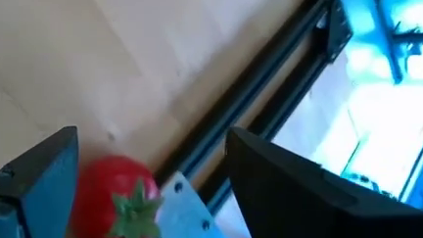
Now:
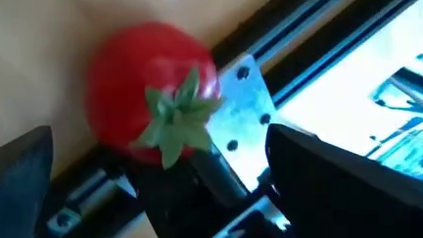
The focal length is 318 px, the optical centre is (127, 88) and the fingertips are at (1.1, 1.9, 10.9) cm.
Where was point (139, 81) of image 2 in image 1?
[107, 191]
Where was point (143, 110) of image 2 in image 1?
[111, 209]
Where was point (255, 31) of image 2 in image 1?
[181, 157]
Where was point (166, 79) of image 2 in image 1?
[124, 189]
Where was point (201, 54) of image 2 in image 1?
[145, 172]
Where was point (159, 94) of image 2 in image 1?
[120, 199]
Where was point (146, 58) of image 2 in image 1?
[109, 177]
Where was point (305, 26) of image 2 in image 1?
[213, 150]
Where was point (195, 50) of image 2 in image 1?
[141, 170]
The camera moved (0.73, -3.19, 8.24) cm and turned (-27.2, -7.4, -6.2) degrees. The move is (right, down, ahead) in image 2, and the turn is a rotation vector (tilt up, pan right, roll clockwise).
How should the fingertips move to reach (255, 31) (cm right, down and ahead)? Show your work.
In image 1: (181, 157)
Lens distortion: small
With the camera's turn undone = (181, 157) rotated by (27.2, 7.4, 6.2) degrees = (226, 11)
Disparity in x = 226 - 255 = -29 px
Pixels from centre = 226 - 127 = 99 px
Depth = (focal length × move right - pixels from centre × move ahead) / disparity = (318 × 0.73 - 99 × 8.24) / (-29) = (232.14 - 815.76) / (-29) = -583.62 / (-29) = 20.1 cm
Right of the camera = (x - centre x) × depth / focal length = (255 - 127) × 20.1 / 318 = 8.1 cm
Down from the camera = (y - centre y) × depth / focal length = (31 - 88) × 20.1 / 318 = -3.6 cm
From the fingertips = (right, down, depth) - fingertips = (8.1, -3.6, 20.1) - (1.1, 1.9, 10.9) = (7.0, -5.5, 9.2) cm
Between the fingers? no
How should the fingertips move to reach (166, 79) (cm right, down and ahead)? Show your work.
In image 1: (124, 189)
Lens distortion: small
With the camera's turn undone = (124, 189) rotated by (27.2, 7.4, 6.2) degrees = (163, 36)
Disparity in y = 36 - 79 = -43 px
Pixels from centre = 36 - 88 = -52 px
Depth = (focal length × move down - pixels from centre × move ahead) / disparity = (318 × (-3.19) - (-52) × 8.24) / (-43) = (-1014.42 - (-428.48)) / (-43) = -585.94 / (-43) = 13.6 cm
Right of the camera = (x - centre x) × depth / focal length = (166 - 127) × 13.6 / 318 = 1.7 cm
Down from the camera = (y - centre y) × depth / focal length = (79 - 88) × 13.6 / 318 = -0.4 cm
From the fingertips = (right, down, depth) - fingertips = (1.7, -0.4, 13.6) - (1.1, 1.9, 10.9) = (0.6, -2.3, 2.7) cm
Between the fingers? no
